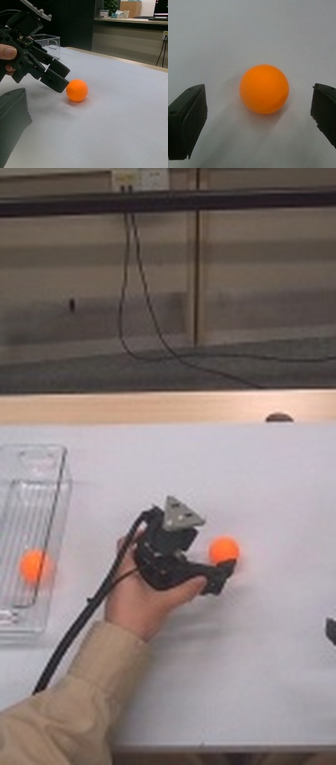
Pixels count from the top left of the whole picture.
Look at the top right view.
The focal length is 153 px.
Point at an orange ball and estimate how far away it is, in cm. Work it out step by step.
Location: (264, 88)
Edges: (264, 64), (264, 114)
Apparent size = 114 − 64 = 50 px
Physical size ≈ 3.8 cm
Distance from the camera = focal length × physical size / apparent size = 153 × 3.8 / 50 = 11.6 cm
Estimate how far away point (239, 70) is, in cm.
15.7
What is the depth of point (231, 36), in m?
0.19
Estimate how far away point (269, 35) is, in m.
0.19
